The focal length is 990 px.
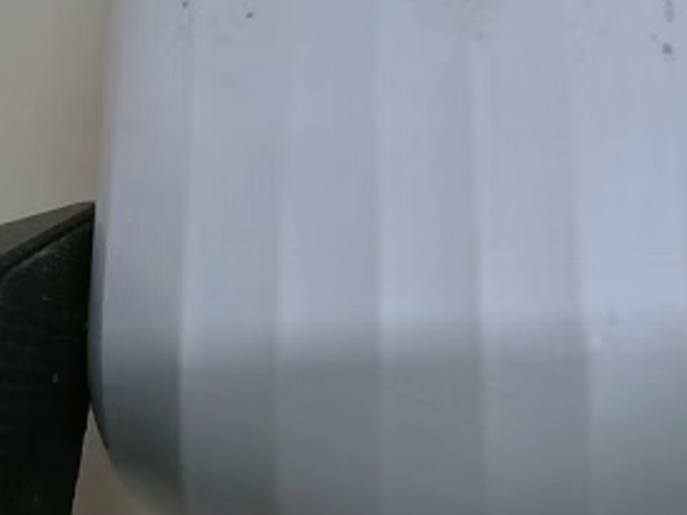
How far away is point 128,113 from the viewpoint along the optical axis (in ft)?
0.27

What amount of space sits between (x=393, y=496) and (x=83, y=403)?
3.2cm

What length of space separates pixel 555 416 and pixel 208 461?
0.086 ft

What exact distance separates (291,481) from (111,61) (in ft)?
0.13

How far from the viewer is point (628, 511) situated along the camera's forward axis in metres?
0.08

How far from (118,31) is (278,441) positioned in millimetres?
40

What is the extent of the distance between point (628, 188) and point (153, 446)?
4.2 centimetres

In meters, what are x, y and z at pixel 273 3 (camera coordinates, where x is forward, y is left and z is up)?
(0.082, 0.006, 0.022)

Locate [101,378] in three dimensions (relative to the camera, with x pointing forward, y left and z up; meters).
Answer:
(0.079, 0.019, -0.010)

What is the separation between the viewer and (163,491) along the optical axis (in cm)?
7.9

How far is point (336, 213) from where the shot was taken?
7.6cm

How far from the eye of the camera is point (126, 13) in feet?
0.29

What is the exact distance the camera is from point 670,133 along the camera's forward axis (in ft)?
0.25

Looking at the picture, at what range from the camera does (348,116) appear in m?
0.08

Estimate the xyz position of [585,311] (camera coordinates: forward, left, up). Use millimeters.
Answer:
(72, -18, -4)

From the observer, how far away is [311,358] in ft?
0.24

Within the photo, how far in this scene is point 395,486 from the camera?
7.5 centimetres
